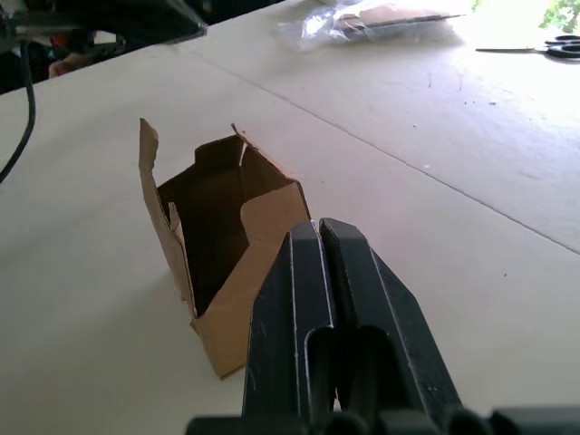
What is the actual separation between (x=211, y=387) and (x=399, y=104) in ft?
1.16

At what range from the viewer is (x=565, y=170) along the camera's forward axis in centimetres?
29.8

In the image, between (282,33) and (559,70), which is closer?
(559,70)

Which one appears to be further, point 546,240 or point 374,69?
point 374,69

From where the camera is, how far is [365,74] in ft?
1.55

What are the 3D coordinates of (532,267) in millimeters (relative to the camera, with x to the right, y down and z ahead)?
(159, 34, 234)

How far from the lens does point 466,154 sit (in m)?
0.33

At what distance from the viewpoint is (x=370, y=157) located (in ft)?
1.14

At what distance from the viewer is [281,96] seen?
0.46 meters

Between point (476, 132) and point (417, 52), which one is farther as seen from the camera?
point (417, 52)

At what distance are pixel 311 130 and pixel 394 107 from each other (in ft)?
0.34

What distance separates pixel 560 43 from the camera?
1.570 ft

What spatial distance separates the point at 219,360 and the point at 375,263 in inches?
5.54

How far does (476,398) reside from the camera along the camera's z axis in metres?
0.18

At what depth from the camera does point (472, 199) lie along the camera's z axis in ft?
0.94

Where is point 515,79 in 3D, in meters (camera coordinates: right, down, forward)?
(0.268, -0.164, 0.424)

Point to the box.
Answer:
(218, 245)

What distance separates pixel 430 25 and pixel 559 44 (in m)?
0.17
